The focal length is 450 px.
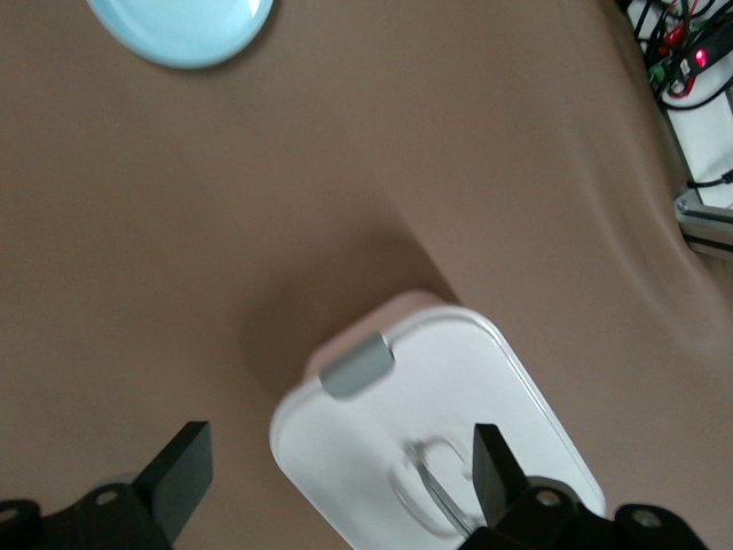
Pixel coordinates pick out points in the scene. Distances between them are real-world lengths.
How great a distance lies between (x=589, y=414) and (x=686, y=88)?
41.3 centimetres

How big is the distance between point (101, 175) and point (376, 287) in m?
0.320

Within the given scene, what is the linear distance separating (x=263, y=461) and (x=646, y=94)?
2.084 feet

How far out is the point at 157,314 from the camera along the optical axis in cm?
51.2

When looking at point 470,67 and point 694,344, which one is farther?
point 694,344

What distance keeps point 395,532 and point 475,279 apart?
11.29 inches

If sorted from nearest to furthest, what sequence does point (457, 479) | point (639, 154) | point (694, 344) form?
point (457, 479)
point (639, 154)
point (694, 344)

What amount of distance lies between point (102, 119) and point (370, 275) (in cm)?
32.5

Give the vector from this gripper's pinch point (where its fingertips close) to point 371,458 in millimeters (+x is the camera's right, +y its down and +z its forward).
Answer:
(12, 103, 244)

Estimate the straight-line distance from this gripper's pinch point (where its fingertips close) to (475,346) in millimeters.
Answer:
242

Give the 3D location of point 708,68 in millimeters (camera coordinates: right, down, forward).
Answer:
(367, -230, 479)

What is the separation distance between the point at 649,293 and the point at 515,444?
290 mm

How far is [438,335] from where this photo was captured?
377 mm

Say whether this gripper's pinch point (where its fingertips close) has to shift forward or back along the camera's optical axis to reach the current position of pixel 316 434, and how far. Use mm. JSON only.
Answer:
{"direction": "forward", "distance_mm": 230}

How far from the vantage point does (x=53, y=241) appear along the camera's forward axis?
480 millimetres

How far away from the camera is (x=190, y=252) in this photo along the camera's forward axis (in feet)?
1.626

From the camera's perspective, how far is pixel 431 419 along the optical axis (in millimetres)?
402

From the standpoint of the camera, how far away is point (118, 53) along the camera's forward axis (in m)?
0.436

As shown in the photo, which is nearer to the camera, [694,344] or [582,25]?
[582,25]

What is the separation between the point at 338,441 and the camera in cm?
39.9

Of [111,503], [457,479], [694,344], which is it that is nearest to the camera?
[111,503]

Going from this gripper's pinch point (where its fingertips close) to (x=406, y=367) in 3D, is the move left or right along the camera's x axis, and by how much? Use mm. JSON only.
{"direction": "right", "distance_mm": 41}

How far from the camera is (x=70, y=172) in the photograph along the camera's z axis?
462 millimetres

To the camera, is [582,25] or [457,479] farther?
[582,25]

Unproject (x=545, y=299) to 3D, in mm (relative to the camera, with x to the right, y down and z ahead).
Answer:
(217, 24, 546)

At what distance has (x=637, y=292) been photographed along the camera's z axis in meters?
0.554

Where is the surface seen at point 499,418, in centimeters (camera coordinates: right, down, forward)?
(12.0, 12.8, 40.8)
